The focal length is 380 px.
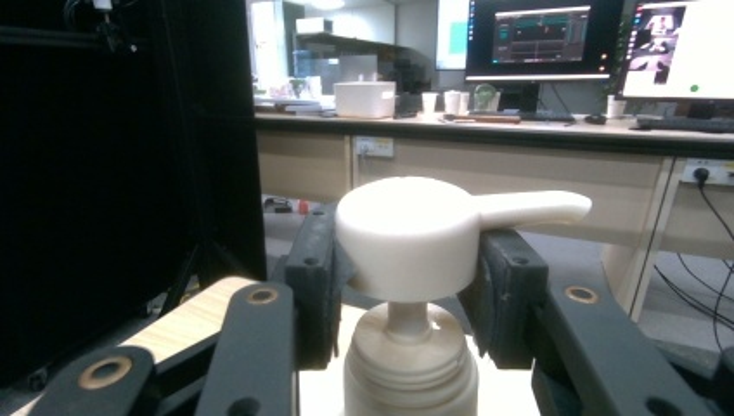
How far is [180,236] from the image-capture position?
1503 millimetres

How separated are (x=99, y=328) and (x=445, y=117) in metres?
1.511

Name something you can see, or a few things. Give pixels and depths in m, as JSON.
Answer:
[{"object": "spout", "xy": [532, 208], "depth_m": 0.092}]

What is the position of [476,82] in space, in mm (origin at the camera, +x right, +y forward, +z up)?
(519, 1763, 590)

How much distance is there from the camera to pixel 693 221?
1.282 meters

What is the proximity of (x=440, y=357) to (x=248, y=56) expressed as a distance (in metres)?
1.249

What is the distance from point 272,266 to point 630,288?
1594 millimetres

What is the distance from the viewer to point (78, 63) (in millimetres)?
1073

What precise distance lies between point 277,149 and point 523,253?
6.104 feet

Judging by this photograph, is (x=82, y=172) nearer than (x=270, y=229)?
Yes

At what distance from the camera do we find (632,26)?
142.0 centimetres

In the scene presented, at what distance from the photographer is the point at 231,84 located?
1.215 meters

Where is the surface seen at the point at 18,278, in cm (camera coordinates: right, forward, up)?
(-97.3, 104.4, -19.6)

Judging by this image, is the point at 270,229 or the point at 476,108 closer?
the point at 476,108

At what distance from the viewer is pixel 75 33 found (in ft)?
3.373

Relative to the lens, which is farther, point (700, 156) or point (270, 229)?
point (270, 229)

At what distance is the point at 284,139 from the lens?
181.9 cm

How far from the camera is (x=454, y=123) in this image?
1.049 meters
